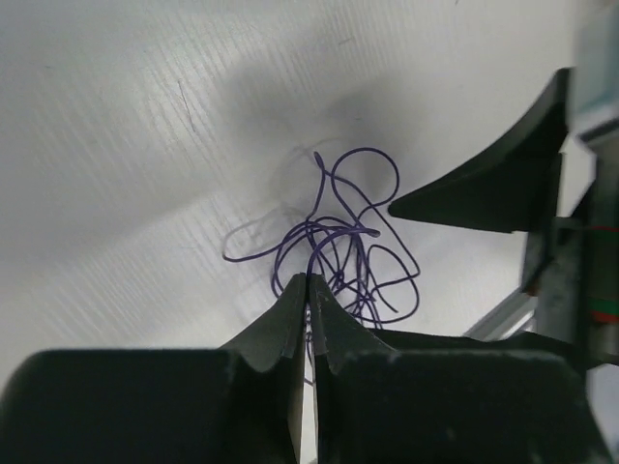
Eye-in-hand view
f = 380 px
- Between point (373, 166) and point (106, 145), which is at greater depth?
- Point (373, 166), by depth.
- Is point (421, 111) at a shallower depth than point (346, 347)?
- No.
- Is point (111, 256) nearer than 10 cm to the camera or not?
- No.
- What's the camera's distance to point (448, 433)?
- It's 3.0 cm away.
- Estimate the true distance between point (106, 145) and point (373, 166).
- Somewhere around 14.9 cm.
- Need depth of point (194, 110) from the camera.
- The depth is 18.2 cm.
